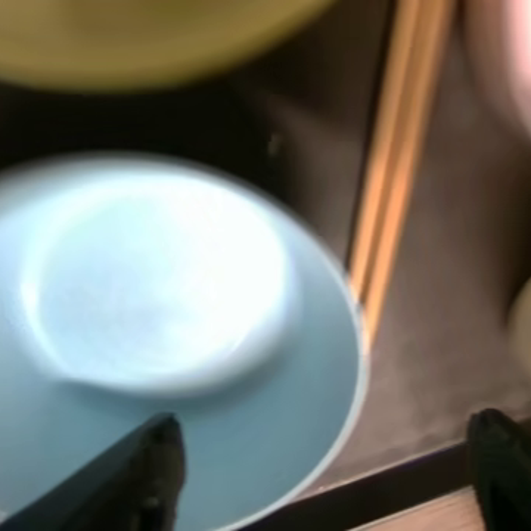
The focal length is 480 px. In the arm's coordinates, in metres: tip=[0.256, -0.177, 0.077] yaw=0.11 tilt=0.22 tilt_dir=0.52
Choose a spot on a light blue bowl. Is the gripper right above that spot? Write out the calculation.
Light blue bowl: pixel (15, 393)
Going straight down, the gripper lands at: (275, 283)
Error right in the image ≈ -0.084 m
Error up in the image ≈ -0.027 m
Image right, in the arm's axes = (cos(yaw), sin(yaw)) = (cos(0.11), sin(0.11)) = (0.994, 0.110)
Image up, in the arm's axes = (-sin(yaw), cos(yaw)) = (-0.110, 0.994)
Move = error right × image right + error up × image up = -0.084 × (0.994, 0.110) + (-0.027) × (-0.110, 0.994) = (-0.081, -0.036) m
New position = tip + move = (0.256, -0.177) + (-0.081, -0.036) = (0.175, -0.213) m
Distance to move = √((-0.081)² + (-0.036)²) = 0.089 m
Lined up (within 0.02 m)? 0.089 ≥ 0.02, so no
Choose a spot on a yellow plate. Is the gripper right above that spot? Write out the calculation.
Yellow plate: pixel (84, 44)
Going straight down, the gripper lands at: (275, 283)
Error right in the image ≈ -0.051 m
Error up in the image ≈ 0.074 m
Image right, in the arm's axes = (cos(yaw), sin(yaw)) = (cos(0.11), sin(0.11)) = (0.994, 0.110)
Image up, in the arm's axes = (-sin(yaw), cos(yaw)) = (-0.110, 0.994)
Move = error right × image right + error up × image up = -0.051 × (0.994, 0.110) + 0.074 × (-0.110, 0.994) = (-0.059, 0.068) m
New position = tip + move = (0.256, -0.177) + (-0.059, 0.068) = (0.197, -0.109) m
Distance to move = √((-0.059)² + 0.068²) = 0.090 m
Lined up (within 0.02 m)? 0.090 ≥ 0.02, so no
